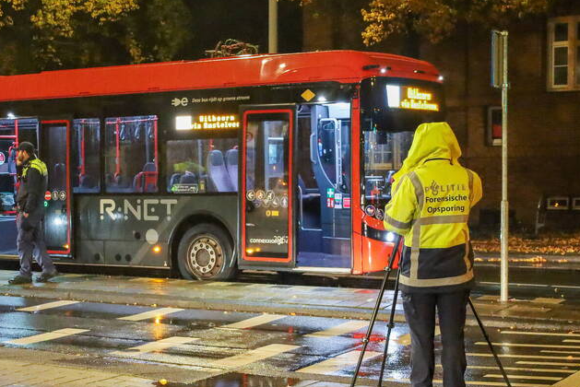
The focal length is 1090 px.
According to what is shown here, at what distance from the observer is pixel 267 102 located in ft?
52.2

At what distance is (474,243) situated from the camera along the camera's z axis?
24659 millimetres

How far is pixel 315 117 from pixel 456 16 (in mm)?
10928

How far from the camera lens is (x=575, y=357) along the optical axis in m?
10.3

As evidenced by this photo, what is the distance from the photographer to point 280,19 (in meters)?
40.5

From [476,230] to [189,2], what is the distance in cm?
1726

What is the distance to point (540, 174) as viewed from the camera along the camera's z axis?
28.9m

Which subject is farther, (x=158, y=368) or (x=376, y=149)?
(x=376, y=149)

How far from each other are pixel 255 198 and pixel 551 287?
4583 millimetres

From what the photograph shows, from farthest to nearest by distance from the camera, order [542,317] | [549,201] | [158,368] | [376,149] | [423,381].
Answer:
1. [549,201]
2. [376,149]
3. [542,317]
4. [158,368]
5. [423,381]

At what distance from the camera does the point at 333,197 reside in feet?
50.6

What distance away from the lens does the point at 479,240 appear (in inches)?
1020

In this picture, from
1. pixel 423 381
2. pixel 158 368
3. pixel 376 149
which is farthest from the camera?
pixel 376 149

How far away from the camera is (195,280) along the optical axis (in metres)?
16.4

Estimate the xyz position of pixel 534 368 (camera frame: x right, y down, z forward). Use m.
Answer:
(2.16, 1.55, 9.70)

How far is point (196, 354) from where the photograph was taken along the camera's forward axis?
34.3ft

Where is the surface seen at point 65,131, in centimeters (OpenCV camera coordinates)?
(-370, -103, 1783)

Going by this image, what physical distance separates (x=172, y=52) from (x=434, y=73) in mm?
17569

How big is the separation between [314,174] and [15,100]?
19.4ft

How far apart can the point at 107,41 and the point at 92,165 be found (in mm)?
16208

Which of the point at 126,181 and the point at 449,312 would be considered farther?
the point at 126,181

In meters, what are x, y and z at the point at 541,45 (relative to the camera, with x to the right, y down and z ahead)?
(6.56, -3.86, 28.82)

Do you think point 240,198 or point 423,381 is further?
point 240,198
